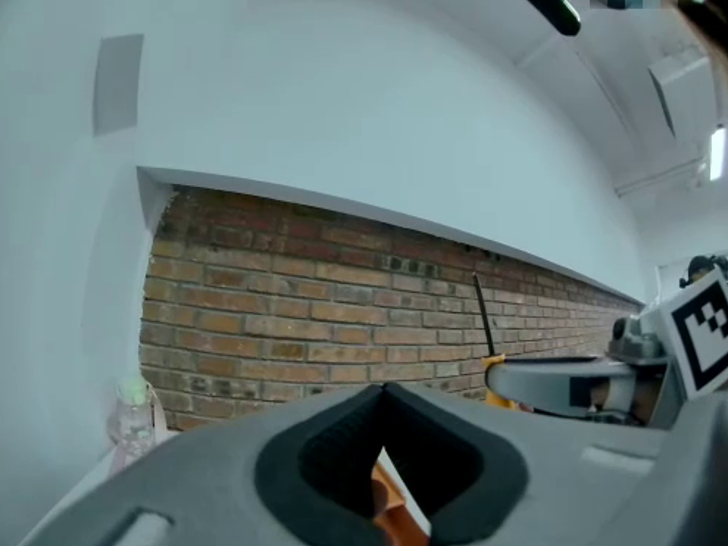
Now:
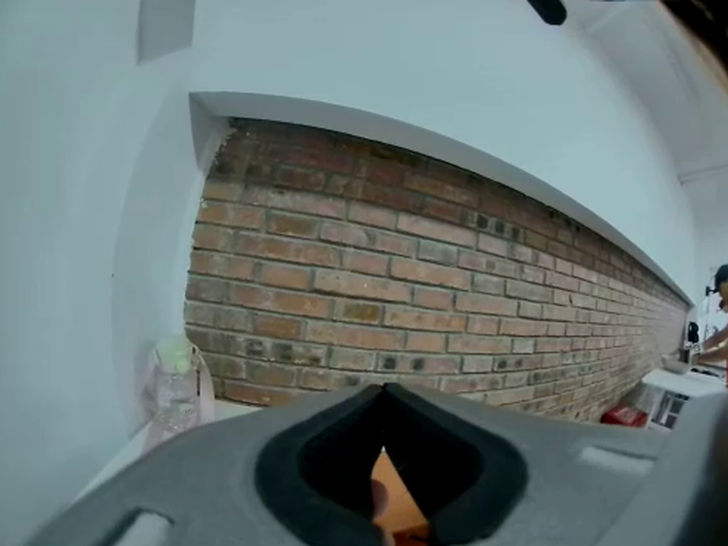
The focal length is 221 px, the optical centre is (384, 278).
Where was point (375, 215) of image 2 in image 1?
[296, 266]
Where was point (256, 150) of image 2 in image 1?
[195, 212]
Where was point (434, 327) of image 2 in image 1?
[355, 360]
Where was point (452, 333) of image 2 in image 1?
[372, 364]
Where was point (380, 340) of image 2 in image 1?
[305, 374]
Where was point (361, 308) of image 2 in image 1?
[286, 347]
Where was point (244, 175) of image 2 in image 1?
[186, 235]
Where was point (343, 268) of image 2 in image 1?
[269, 313]
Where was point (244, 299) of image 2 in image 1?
[188, 342]
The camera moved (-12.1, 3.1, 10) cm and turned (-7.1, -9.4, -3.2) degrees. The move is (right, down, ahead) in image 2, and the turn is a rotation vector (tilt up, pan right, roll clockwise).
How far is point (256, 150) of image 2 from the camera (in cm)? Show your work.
Match in image 1: (195, 212)
Lens distortion: too large to triangulate
Depth by eye ≈ 44.9 cm
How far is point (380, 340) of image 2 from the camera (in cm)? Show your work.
Match in image 1: (305, 374)
Lens distortion: too large to triangulate
Depth by eye ≈ 52.9 cm
